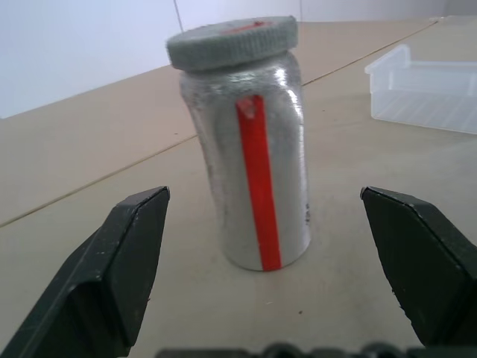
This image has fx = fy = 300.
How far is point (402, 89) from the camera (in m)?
0.25
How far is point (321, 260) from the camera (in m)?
0.15
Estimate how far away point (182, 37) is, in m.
0.11
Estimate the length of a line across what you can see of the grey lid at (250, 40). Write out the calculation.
Actual size ≈ 4.8 cm
Edge pixels: (168, 54), (297, 33)
Size in pixels = sqrt((297 - 168)^2 + (54 - 33)^2) = 131 px
